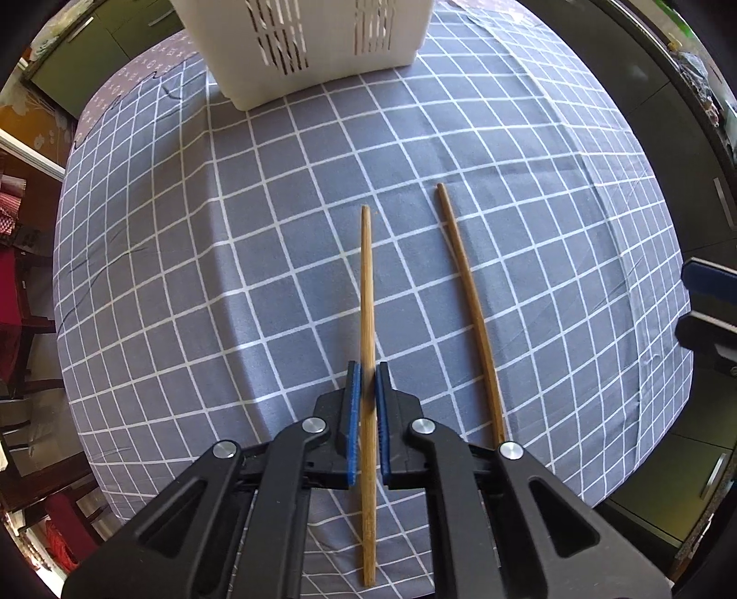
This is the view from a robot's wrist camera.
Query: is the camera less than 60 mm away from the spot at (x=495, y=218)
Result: no
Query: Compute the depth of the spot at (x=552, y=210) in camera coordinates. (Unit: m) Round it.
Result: 0.14 m
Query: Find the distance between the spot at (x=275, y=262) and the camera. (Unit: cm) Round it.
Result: 13 cm
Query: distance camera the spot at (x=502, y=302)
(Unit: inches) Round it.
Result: 5 in
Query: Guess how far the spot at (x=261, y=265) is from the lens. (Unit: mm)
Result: 134 mm
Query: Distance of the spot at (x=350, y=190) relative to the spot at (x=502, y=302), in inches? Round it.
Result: 4 in
